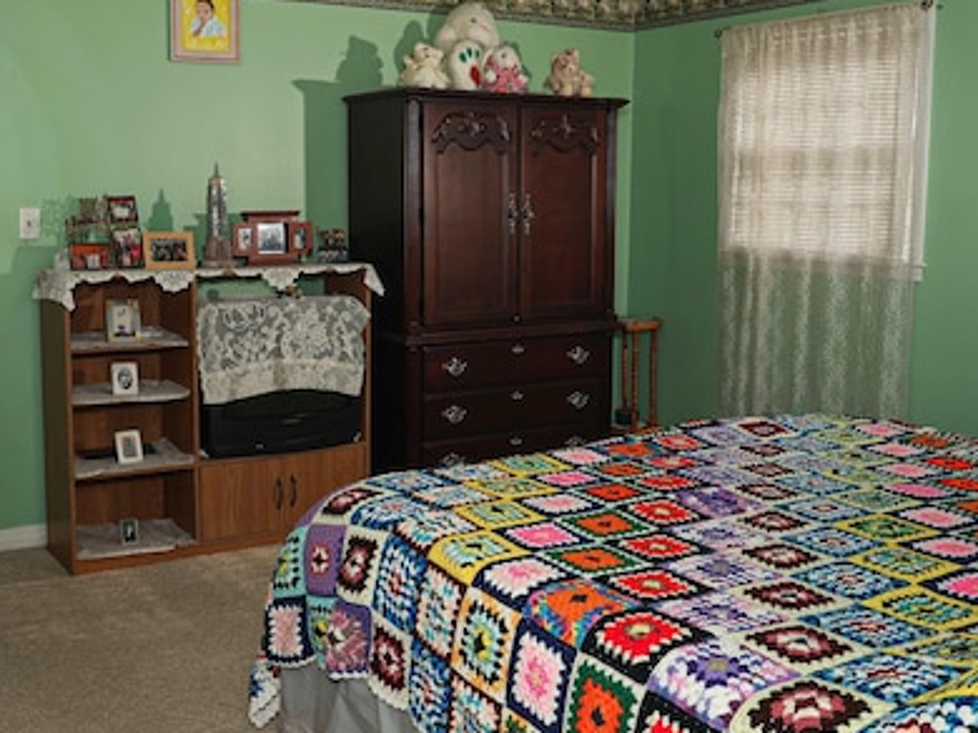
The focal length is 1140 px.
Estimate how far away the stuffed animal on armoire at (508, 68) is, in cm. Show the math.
Edge pixels: (505, 43), (505, 93)
True span ≈ 21.6 cm
Span in the image = 93 − 43 = 50 px
Distance = focal length × true span ÷ span in the image = 1140 × 21.6 ÷ 50 = 492.5 cm
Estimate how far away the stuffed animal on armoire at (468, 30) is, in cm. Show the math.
Edge pixels: (433, 40), (502, 40)
True span ≈ 29.7 cm
Span in the image = 502 − 433 = 69 px
Distance = focal length × true span ÷ span in the image = 1140 × 29.7 ÷ 69 = 490.7 cm
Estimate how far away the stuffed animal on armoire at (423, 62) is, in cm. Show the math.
Edge pixels: (398, 79), (449, 79)
True span ≈ 21.3 cm
Span in the image = 449 − 398 = 51 px
Distance = focal length × true span ÷ span in the image = 1140 × 21.3 ÷ 51 = 476.1 cm
